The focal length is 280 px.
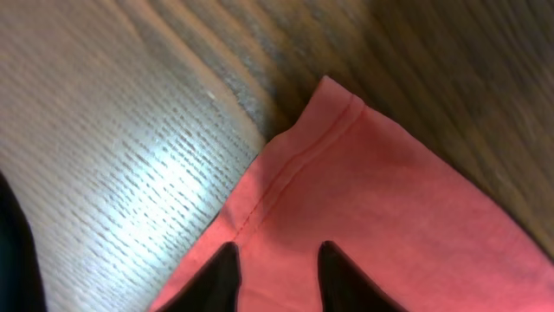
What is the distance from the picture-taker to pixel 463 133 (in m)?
0.122

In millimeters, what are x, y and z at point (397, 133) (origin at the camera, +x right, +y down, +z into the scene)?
(51, -9, 120)

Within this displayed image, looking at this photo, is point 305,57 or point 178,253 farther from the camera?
point 178,253

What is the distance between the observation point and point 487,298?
14.6 cm

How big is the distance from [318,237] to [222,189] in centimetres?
5.0

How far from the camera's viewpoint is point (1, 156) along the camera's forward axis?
11.9 centimetres

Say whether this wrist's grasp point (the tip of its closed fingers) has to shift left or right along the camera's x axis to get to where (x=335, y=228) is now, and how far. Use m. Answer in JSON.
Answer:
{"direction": "right", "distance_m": 0.027}

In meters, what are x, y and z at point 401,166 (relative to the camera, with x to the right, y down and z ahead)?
(0.054, 0.005, 0.123)

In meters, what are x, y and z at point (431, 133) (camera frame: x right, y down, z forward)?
(0.066, -0.010, 0.122)

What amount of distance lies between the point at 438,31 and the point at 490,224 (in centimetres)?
9.4

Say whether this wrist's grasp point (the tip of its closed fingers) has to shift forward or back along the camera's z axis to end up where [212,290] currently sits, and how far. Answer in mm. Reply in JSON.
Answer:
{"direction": "back", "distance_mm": 33}

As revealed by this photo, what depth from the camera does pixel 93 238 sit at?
13.1 cm

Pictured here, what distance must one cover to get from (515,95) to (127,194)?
6.84 inches

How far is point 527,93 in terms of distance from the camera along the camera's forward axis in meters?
0.118

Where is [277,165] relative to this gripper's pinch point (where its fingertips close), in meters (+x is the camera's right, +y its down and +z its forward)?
(0.000, -0.030, 0.027)

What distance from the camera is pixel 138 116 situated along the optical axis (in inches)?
4.58

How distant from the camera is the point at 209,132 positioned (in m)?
0.119

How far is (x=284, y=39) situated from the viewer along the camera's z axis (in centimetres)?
11.0

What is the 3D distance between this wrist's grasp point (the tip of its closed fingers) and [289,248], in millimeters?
39

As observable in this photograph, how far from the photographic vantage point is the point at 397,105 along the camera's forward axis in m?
0.118

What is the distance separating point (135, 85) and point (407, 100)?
11.2 centimetres

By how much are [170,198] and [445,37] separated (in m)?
0.134

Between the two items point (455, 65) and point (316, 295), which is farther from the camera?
point (316, 295)

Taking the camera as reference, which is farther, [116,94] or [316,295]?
[316,295]

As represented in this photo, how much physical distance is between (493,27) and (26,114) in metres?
0.193
